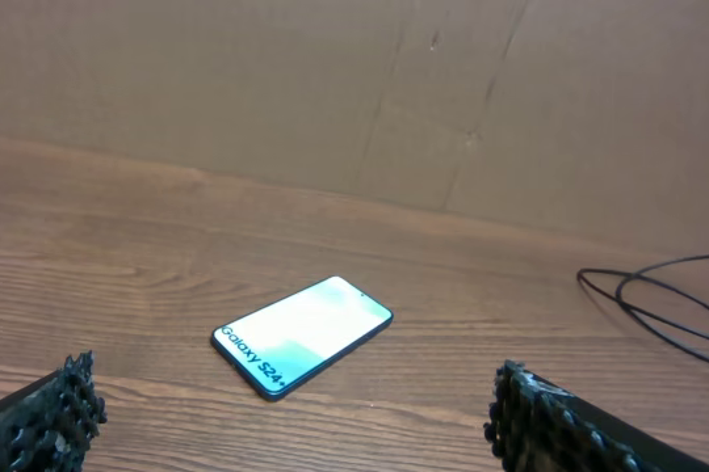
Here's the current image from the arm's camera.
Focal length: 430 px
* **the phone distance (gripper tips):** 0.244 metres
